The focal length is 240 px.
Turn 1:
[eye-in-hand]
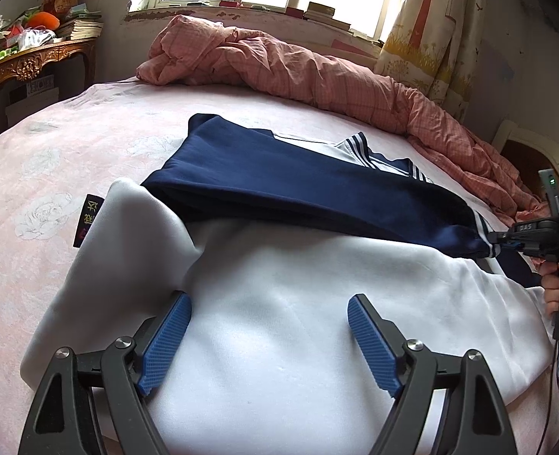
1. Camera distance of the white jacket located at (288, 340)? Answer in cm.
9.9 cm
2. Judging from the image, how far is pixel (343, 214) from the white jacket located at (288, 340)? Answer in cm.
8.8 cm
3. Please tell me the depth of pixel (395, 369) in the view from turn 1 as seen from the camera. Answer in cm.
6.2 cm
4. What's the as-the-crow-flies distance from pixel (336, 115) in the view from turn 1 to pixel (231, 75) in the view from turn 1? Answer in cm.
34.2 cm
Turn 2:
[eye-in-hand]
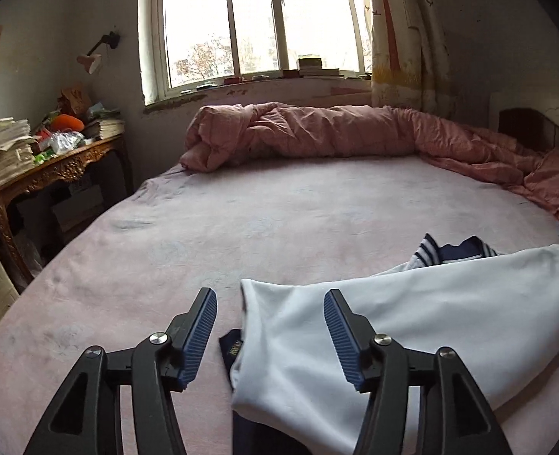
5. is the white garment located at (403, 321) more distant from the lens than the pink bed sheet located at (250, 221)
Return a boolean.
false
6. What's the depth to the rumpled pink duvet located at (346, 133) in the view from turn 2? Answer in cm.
80.7 cm
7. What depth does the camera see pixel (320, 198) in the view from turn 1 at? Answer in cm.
20.8 cm
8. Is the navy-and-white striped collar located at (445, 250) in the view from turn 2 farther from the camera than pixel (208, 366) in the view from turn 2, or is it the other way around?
the navy-and-white striped collar located at (445, 250) in the view from turn 2
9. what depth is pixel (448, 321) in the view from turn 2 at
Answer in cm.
16.1 cm
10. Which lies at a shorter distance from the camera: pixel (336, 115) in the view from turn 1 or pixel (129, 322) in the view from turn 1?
pixel (129, 322) in the view from turn 1
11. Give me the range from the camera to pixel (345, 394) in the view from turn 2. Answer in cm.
12.5 cm
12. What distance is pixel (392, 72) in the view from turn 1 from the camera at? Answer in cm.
76.2 cm
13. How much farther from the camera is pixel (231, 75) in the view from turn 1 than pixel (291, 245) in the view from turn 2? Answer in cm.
23.0 cm
